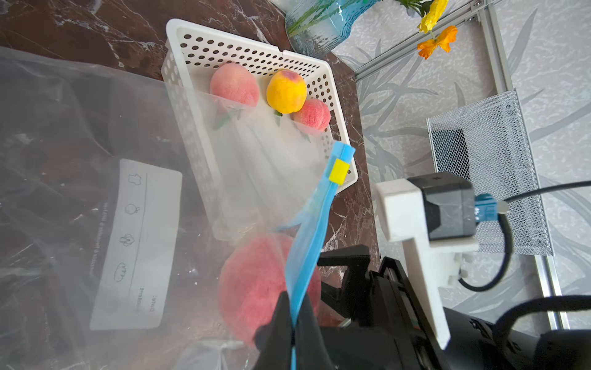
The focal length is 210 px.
closer: the spot at pixel column 426, row 111 or the spot at pixel column 121, row 201: spot at pixel column 121, row 201
camera depth of the spot at pixel column 430, row 92 (centimetres): 67.9
the spot at pixel column 221, row 81 vs the spot at pixel column 295, row 73 nearer camera: spot at pixel column 221, row 81
Distance (the spot at pixel column 113, row 18, the spot at pixel column 426, row 111) (centimetres): 79.0
the spot at pixel column 235, row 25 distance from the spot at pixel column 295, row 73 (centimetres): 14.3
